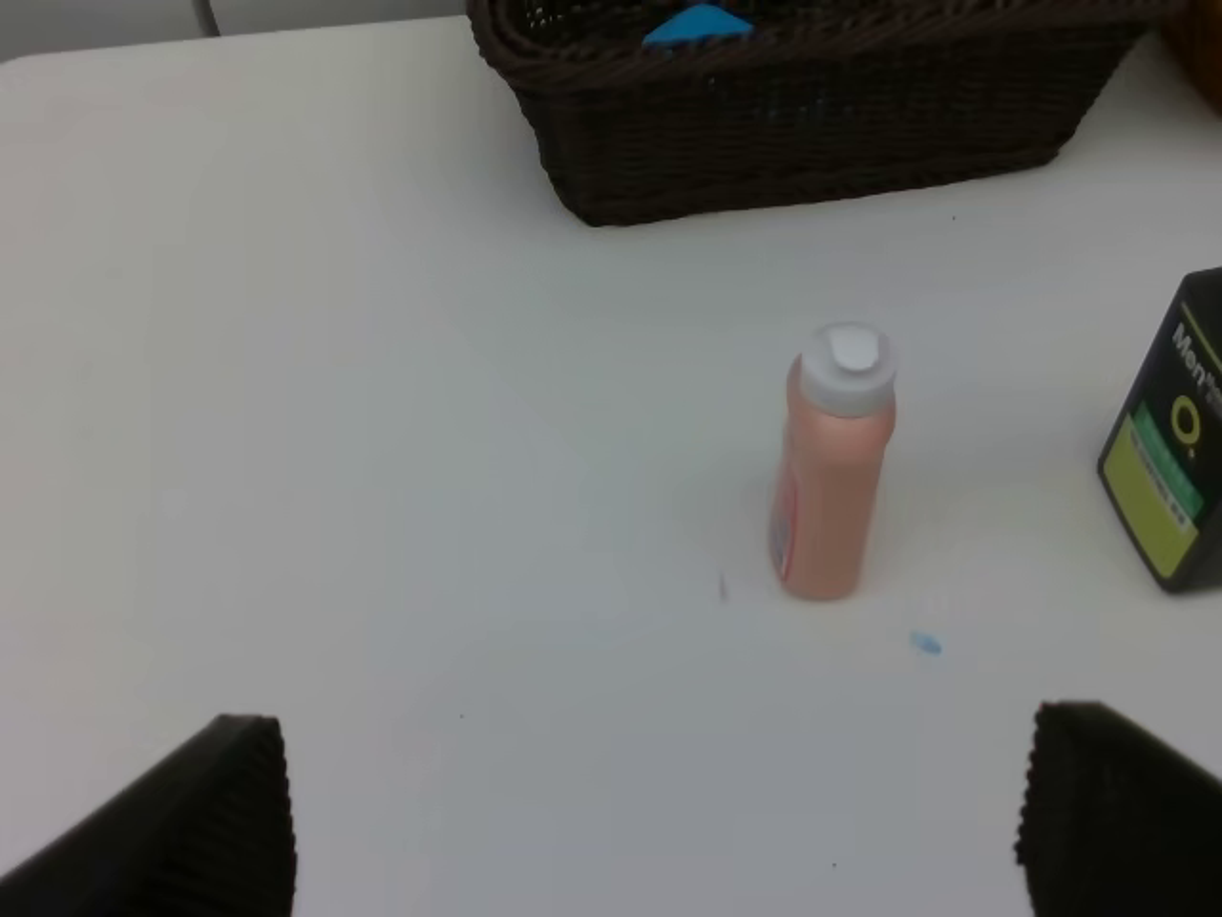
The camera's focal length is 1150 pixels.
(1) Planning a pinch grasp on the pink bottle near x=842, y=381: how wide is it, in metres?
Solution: 0.030 m
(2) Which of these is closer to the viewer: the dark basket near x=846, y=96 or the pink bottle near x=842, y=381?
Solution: the pink bottle
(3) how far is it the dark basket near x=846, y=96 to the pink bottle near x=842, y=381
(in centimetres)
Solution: 22.2 cm
